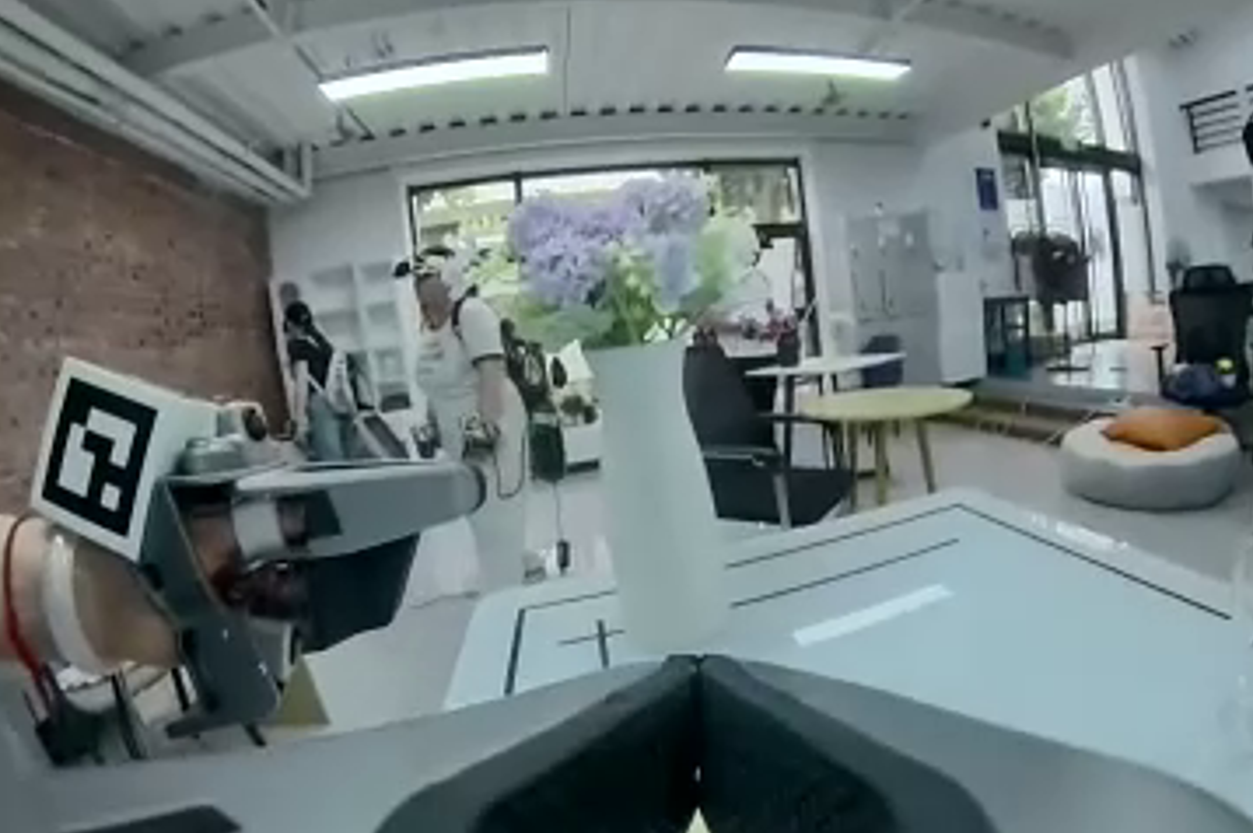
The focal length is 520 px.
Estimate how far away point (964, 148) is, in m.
4.538
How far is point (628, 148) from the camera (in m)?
4.147
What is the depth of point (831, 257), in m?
4.416
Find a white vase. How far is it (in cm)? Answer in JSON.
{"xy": [663, 530], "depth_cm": 37.5}
